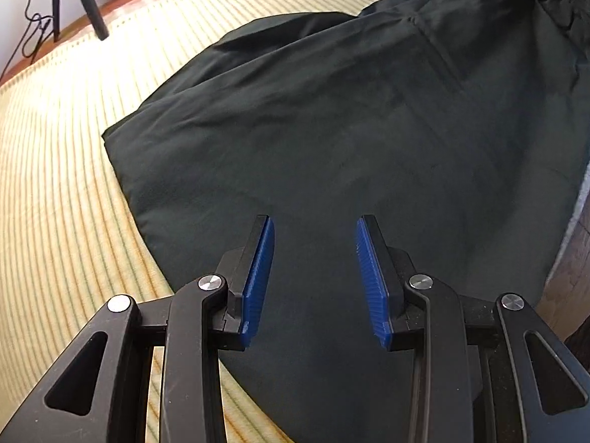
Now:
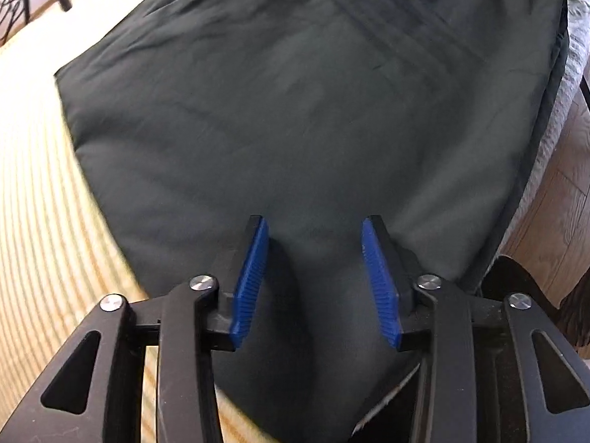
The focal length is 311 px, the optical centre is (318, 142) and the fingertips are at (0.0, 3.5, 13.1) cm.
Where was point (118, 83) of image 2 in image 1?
[174, 162]
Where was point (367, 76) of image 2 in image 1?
[424, 172]
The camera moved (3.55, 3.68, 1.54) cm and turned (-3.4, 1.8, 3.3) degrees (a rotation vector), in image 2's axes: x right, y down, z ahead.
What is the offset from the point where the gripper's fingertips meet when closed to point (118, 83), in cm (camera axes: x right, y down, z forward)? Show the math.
Same point in image 1: (174, 162)
Lens distortion: too large to triangulate
Estimated depth: about 15.2 cm
Right of the camera: about -11.7 cm
Down from the camera: about -3.5 cm
From the fingertips = (right, down, depth) - fingertips = (-11.7, -3.5, 15.2) - (0.0, 3.5, 13.1) = (-11.7, -7.0, 2.1) cm
Is that point where the fingertips would close? no
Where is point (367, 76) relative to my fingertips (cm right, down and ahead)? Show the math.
Same point in image 1: (424, 172)
Lens distortion: small
Corrected for the turn = (424, 172) rotated by (3.4, -1.8, -3.3) degrees = (414, 147)
Shift in y = 147 - 76 = 71 px
Pixels from centre = 147 - 142 = 5 px
Depth = (focal length * move down - pixels from centre * move ahead) / shift = (311 * 3.68 - 5 * 1.54) / 71 = (1144.48 - 7.7) / 71 = 1136.78 / 71 = 16.0 cm
Right of the camera: about 2.6 cm
Down from the camera: about -3.5 cm
From the fingertips = (right, down, depth) - fingertips = (2.6, -3.5, 16.0) - (0.0, 3.5, 13.1) = (2.6, -7.0, 2.9) cm
Is that point where the fingertips would close? no
